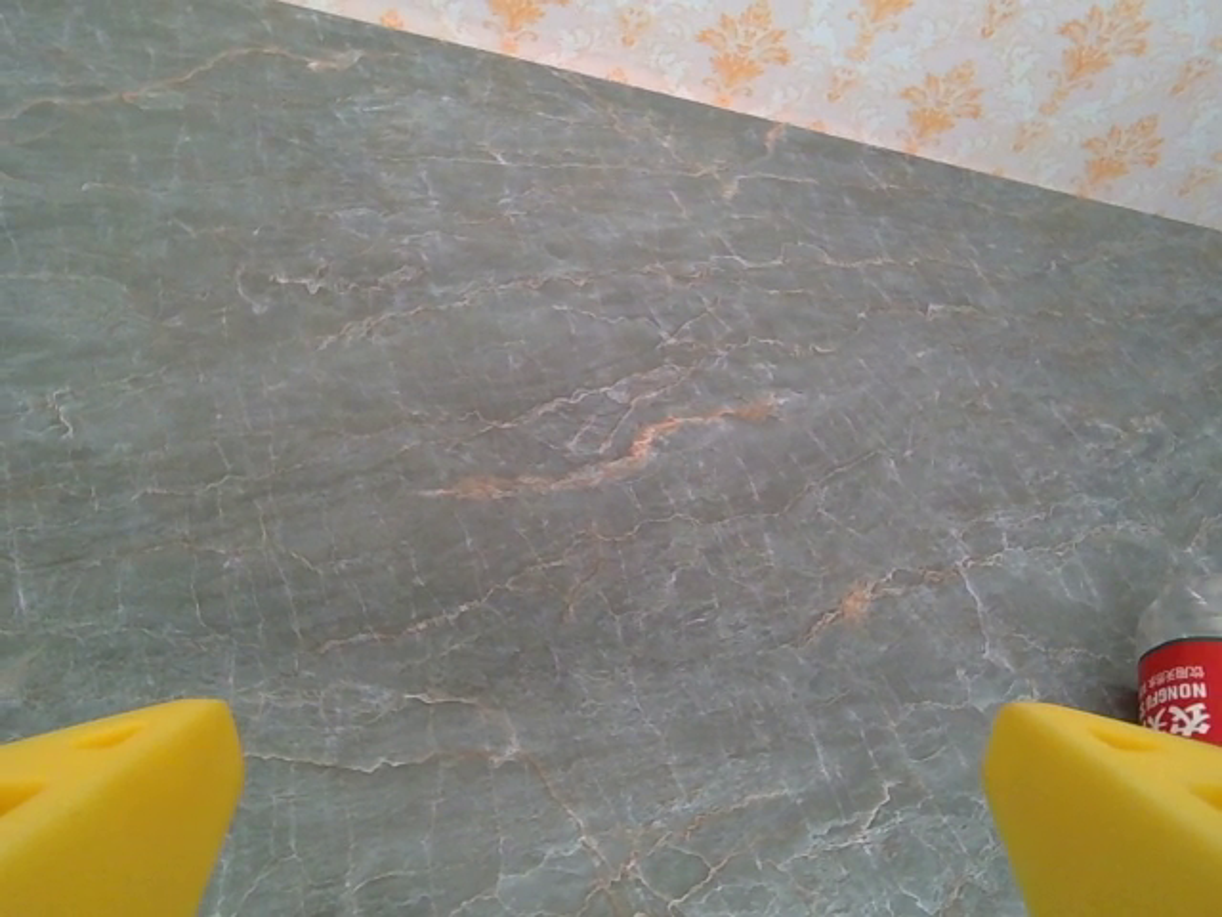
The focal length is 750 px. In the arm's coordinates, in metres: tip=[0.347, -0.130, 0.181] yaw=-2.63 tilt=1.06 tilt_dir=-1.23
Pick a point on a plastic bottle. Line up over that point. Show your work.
Plastic bottle: at (1180, 625)
Going straight down, the gripper lands at: (459, 867)
Gap right in the picture ≈ 0.276 m
Gap up in the picture ≈ 0.089 m
Picture right, in the arm's axes = (cos(yaw), sin(yaw)) = (cos(-2.63), sin(-2.63)) = (-0.872, -0.490)
Picture up, in the arm's axes = (-sin(yaw), cos(yaw)) = (0.490, -0.872)
Move = gap right · picture right + gap up · picture up = 0.276 · (-0.872, -0.490) + 0.089 · (0.490, -0.872) = (-0.197, -0.213) m
New position = tip + move = (0.347, -0.130) + (-0.197, -0.213) = (0.150, -0.343) m
Distance to move = √((-0.197)² + (-0.213)²) = 0.290 m
Lined up before moving (within 0.02 m)? 0.290 ≥ 0.02, so no
